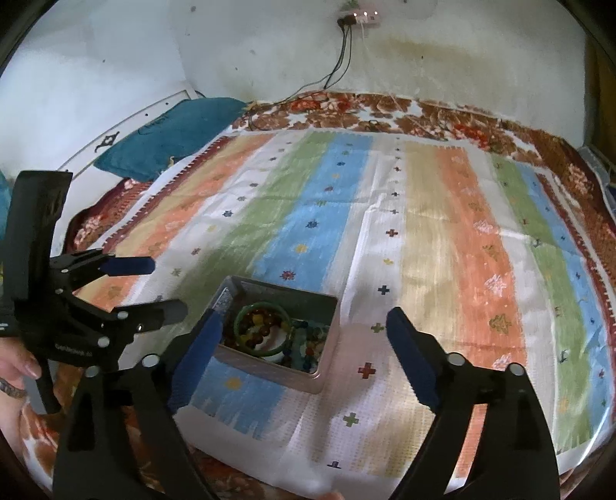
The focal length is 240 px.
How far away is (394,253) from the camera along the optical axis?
13.91 inches

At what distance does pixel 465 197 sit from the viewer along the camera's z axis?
1.425 ft

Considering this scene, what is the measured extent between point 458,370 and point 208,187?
644 mm

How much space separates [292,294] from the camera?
265mm

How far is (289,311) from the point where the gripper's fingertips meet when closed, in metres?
0.170

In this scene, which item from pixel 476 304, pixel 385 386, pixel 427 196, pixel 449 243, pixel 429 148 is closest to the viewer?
pixel 385 386

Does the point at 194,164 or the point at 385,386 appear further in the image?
the point at 194,164

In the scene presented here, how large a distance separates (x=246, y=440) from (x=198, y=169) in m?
0.743

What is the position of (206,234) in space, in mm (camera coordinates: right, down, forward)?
(-199, -33, 437)

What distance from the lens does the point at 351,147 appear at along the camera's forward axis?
2.061ft

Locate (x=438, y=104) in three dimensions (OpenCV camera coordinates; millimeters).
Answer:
(532, -598, 715)

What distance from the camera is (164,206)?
55.3 centimetres

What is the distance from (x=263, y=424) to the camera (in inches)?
7.88

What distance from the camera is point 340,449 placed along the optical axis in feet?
0.570

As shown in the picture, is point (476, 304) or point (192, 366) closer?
point (192, 366)

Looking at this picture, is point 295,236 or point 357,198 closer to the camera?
point 295,236

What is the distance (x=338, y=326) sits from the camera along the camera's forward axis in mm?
256

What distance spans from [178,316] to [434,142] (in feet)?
2.641

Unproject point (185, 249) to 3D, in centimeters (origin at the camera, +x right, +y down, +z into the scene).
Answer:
(-23.6, -0.4, 41.6)

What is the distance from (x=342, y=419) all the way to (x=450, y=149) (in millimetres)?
748

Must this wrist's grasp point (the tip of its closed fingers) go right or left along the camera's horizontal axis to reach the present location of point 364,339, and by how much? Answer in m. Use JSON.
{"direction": "right", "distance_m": 0.067}

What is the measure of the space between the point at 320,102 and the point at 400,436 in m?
1.113

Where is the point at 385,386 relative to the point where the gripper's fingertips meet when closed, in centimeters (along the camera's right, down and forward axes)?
(8.5, 11.1, 8.9)

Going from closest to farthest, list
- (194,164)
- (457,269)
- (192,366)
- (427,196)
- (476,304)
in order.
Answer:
(192,366), (476,304), (457,269), (427,196), (194,164)

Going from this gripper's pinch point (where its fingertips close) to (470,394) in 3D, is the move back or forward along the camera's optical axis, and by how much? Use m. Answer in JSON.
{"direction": "back", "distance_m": 0.076}

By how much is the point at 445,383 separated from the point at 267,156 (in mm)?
689

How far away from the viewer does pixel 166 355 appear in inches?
2.74
